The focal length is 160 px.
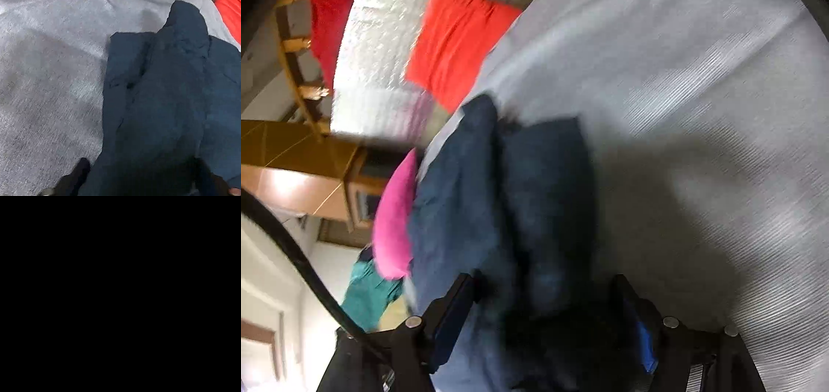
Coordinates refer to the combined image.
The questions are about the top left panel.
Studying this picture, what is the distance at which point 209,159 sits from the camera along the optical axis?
10.6 centimetres

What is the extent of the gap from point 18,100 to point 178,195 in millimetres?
150

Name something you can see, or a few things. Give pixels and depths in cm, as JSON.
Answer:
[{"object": "navy garment", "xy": [179, 101], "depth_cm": 11.2}, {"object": "grey bedspread", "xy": [10, 69], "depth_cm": 12.9}]

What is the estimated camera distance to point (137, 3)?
9.96 inches

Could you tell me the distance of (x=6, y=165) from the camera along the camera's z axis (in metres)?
0.095

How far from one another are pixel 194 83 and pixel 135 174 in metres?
0.091

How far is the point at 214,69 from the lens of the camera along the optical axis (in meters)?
0.165

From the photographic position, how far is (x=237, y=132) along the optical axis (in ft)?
0.427

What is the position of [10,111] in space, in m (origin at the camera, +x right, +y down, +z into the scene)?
(-0.097, 0.008, 0.115)

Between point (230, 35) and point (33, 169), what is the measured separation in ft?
1.993

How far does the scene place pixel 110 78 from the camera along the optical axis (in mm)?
141

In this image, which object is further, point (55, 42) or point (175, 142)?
point (55, 42)

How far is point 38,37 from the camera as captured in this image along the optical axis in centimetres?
15.6

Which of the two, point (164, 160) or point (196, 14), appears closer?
point (164, 160)

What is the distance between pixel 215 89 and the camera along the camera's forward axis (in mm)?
150

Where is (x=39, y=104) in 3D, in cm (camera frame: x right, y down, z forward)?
(-7.2, 0.3, 12.8)

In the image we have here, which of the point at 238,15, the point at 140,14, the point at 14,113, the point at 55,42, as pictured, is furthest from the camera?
the point at 238,15

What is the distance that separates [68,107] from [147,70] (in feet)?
0.251
